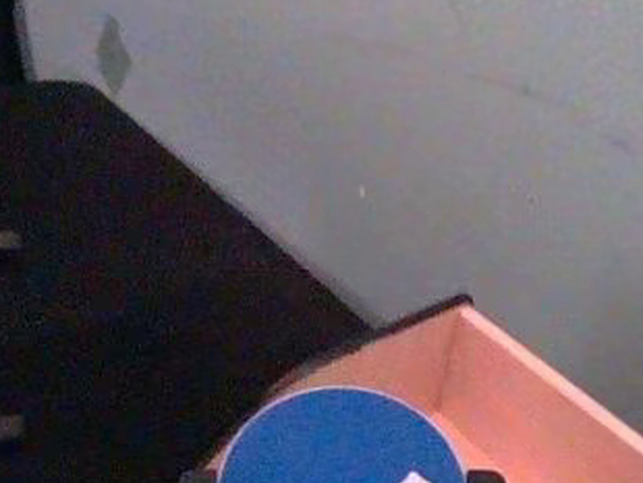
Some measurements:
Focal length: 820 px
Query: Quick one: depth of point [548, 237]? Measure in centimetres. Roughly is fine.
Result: Close to 38 cm.
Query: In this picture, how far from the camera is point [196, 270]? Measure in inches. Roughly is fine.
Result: Its depth is about 21 in.
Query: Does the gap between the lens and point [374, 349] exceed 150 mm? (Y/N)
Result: Y.
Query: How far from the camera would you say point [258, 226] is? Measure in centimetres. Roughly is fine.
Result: Close to 60 cm.
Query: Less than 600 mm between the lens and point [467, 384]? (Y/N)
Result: Y.
